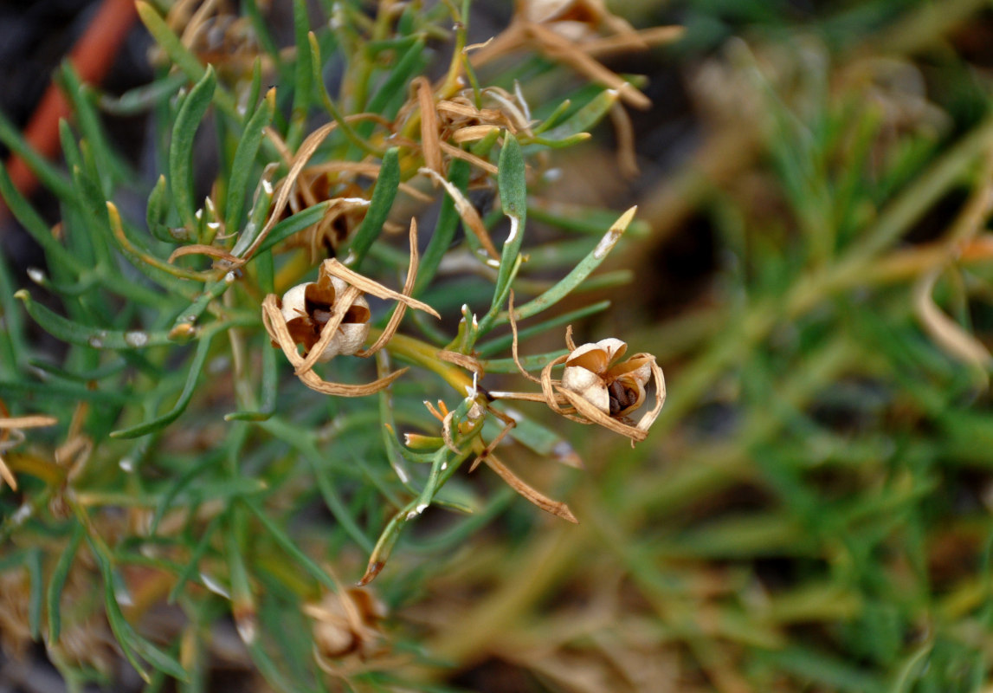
> How long is the withered flower at (595, 385) in reality? Tell me briefly.
1.2 cm.
> how far away is the narrow green leaf at (187, 142) from the open seed pod at (607, 377)
Tell me briefly.
Somewhere around 4.4 cm.
> Give me a length estimate for the narrow green leaf at (187, 142). Answer in a sentence.
I'd guess 1.5 cm.
